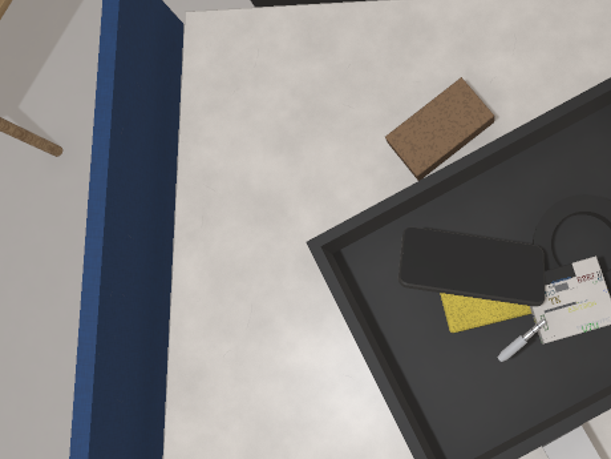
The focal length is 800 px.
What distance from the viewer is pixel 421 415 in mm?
897

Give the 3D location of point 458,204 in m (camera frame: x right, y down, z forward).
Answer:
(0.180, -0.029, 0.923)

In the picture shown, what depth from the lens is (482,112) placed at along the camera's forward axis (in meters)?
0.905

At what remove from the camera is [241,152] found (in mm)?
992

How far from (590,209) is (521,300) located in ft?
0.474

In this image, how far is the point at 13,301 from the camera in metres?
1.987

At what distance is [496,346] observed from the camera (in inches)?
35.06

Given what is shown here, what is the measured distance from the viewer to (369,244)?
938 mm

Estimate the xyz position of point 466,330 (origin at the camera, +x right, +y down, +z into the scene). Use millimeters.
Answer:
(183, 115, 900)

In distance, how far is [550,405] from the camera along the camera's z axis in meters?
0.869

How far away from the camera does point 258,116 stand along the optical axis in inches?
39.16

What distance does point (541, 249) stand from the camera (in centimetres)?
85.0

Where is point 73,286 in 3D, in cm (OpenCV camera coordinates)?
(-54.5, 13.3, 196.1)
